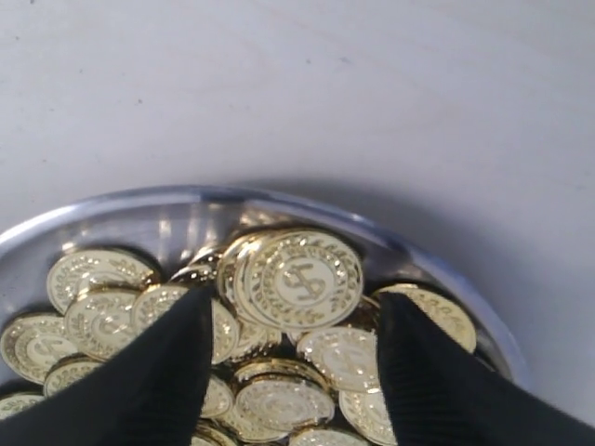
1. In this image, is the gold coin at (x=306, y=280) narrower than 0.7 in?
No
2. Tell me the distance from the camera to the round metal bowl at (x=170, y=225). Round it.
5 in
